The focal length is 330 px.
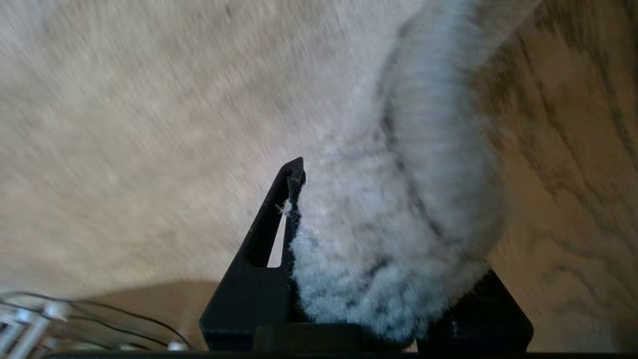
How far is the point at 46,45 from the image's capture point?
0.790 feet

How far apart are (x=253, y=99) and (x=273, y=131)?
0.033 meters

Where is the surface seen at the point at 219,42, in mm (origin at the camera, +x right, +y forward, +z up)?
(-68, 220, 99)

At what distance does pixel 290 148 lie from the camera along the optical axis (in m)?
0.284

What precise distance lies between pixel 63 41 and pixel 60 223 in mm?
319

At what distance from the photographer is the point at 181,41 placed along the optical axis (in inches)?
8.78

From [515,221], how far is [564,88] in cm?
15.5

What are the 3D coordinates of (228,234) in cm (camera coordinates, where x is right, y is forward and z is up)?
(-11.5, 40.9, -6.1)

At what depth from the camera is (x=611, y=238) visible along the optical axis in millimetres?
319

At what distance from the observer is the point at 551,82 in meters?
0.204

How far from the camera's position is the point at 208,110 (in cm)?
26.6

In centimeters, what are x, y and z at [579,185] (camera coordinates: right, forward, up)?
(22.4, 27.2, 0.2)

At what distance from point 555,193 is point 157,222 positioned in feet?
1.442

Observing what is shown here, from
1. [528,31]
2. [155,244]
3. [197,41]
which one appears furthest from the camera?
[155,244]

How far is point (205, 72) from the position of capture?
9.38 inches

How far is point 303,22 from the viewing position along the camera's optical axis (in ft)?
0.663

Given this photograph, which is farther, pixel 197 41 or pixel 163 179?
pixel 163 179

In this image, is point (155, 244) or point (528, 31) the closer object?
point (528, 31)

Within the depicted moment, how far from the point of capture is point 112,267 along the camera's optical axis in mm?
543

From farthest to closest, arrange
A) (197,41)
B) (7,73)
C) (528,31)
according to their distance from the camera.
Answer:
(7,73), (197,41), (528,31)

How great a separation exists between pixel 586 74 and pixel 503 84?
0.048m

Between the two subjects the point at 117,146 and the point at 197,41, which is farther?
the point at 117,146

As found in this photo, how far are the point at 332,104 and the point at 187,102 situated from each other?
0.120m
